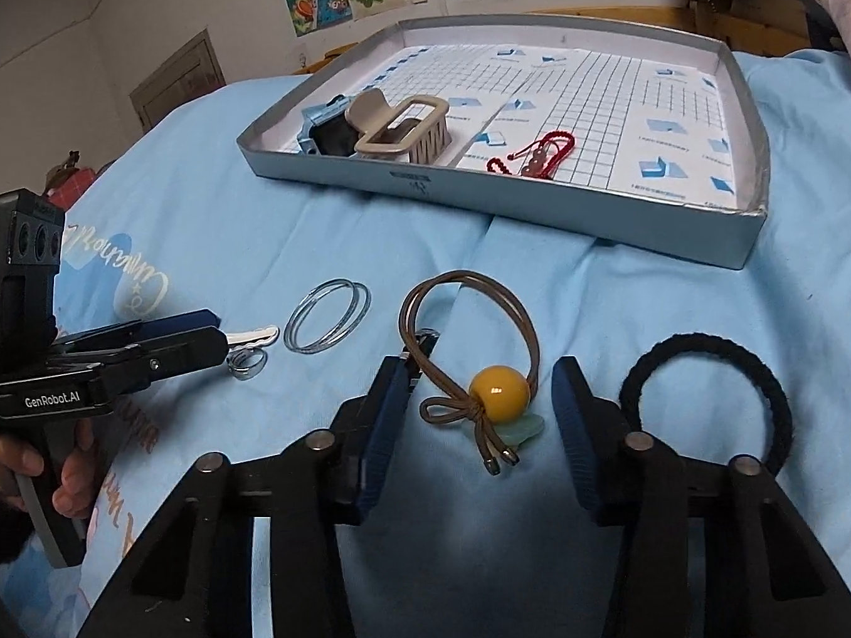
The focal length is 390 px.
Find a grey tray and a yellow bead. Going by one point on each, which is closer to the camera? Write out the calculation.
Grey tray: pixel (704, 234), depth ≈ 13.5 cm
Yellow bead: pixel (498, 386), depth ≈ 10.8 cm
Compare the depths: 10.8 < 13.5
Closer: yellow bead
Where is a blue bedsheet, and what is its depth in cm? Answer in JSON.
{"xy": [481, 587], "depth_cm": 7.4}
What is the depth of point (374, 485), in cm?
7.2
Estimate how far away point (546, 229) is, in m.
0.179
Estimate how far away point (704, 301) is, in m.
0.126
